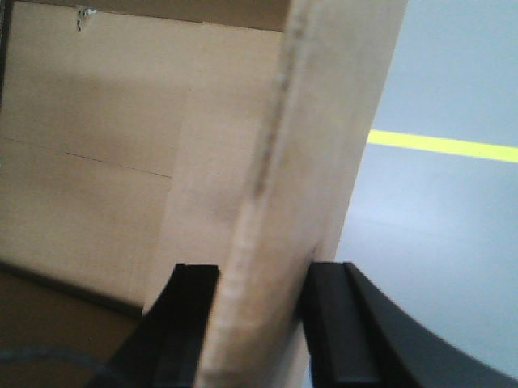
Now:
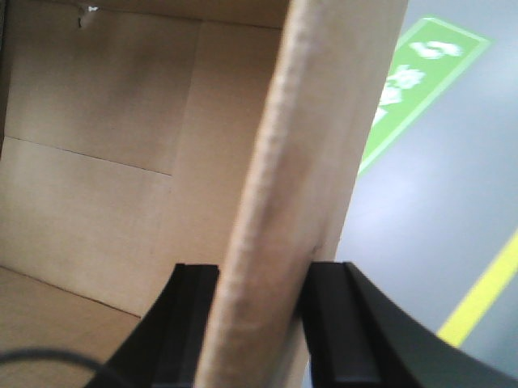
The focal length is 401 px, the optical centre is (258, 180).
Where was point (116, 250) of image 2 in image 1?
[115, 251]
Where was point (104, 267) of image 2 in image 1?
[104, 268]
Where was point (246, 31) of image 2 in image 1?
[245, 31]
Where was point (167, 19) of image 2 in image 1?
[167, 20]
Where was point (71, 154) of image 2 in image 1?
[71, 155]
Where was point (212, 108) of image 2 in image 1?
[212, 108]
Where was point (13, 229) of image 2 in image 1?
[13, 230]
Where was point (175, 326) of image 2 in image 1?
on the gripper
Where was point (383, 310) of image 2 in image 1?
on the gripper
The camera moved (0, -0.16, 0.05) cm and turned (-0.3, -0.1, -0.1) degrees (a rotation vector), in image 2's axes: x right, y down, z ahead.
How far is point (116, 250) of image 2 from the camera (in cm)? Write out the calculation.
Same point in image 1: (115, 251)
Lens distortion: small
With the camera's turn undone = (115, 251) rotated by (0.3, 0.1, 0.1) degrees = (116, 249)
Disparity in y = 249 - 250 = -1 px, too small to triangulate
Depth ≈ 35.4 cm
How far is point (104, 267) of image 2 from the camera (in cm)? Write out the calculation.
Same point in image 1: (104, 268)
Lens distortion: small
With the camera's turn undone = (104, 268) rotated by (0.3, 0.1, 0.1) degrees = (105, 265)
Disparity in y = 265 - 267 = -2 px, too small to triangulate
Depth ≈ 36.0 cm
